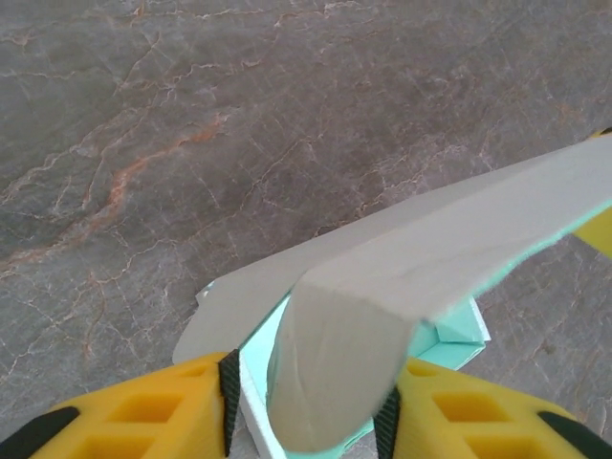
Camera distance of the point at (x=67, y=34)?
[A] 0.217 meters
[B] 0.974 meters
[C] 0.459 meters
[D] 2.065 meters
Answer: [A] 0.217 meters
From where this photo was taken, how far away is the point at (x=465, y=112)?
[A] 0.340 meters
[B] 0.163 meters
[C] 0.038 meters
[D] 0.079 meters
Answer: [A] 0.340 meters
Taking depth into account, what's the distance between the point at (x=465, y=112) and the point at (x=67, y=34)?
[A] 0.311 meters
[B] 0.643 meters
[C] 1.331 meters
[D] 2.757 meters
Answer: [A] 0.311 meters
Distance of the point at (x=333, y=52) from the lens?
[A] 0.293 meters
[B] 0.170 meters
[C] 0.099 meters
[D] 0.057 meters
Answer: [A] 0.293 meters
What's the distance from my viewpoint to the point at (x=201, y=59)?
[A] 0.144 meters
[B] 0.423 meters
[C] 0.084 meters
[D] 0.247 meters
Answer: [D] 0.247 meters
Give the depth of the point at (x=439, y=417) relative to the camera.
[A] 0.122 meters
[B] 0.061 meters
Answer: [B] 0.061 meters
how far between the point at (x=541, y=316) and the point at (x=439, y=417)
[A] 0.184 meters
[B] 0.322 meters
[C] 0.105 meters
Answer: [B] 0.322 meters
